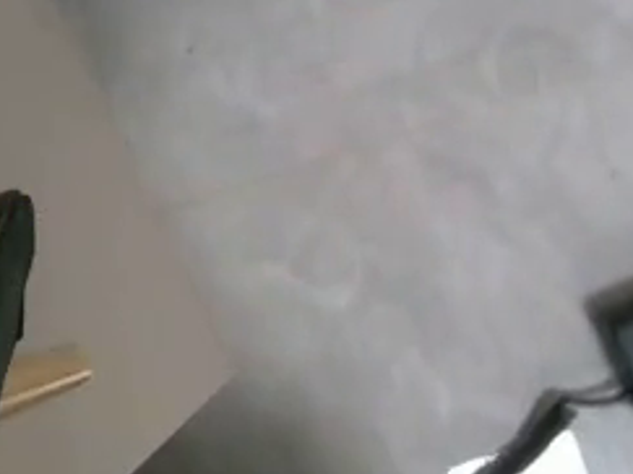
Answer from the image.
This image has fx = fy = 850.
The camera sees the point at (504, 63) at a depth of 79.1 cm.
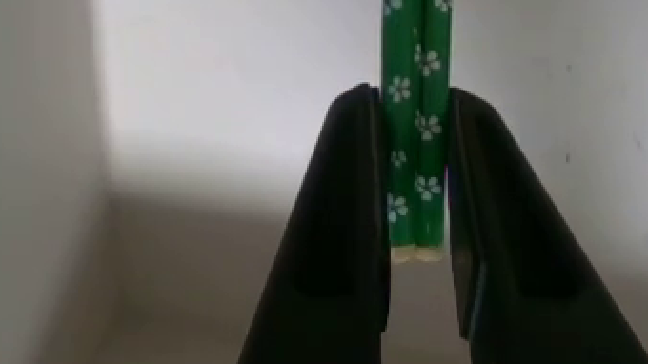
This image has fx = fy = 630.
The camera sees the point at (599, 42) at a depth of 17.1 cm.
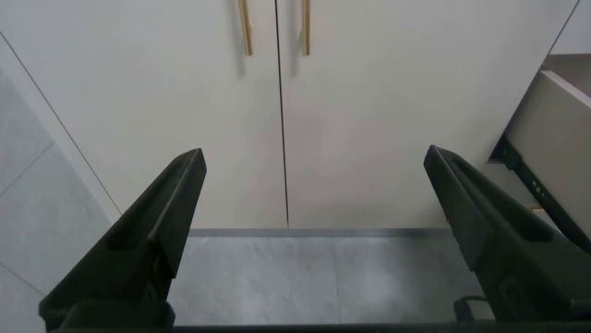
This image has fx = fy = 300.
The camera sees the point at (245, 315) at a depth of 69.4 cm.
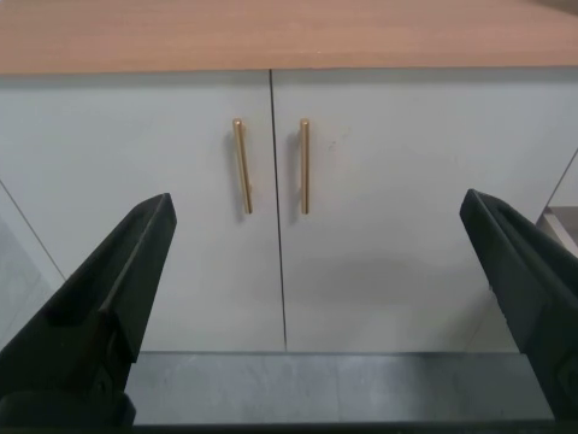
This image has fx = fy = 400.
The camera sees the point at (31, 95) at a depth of 45.5 cm.
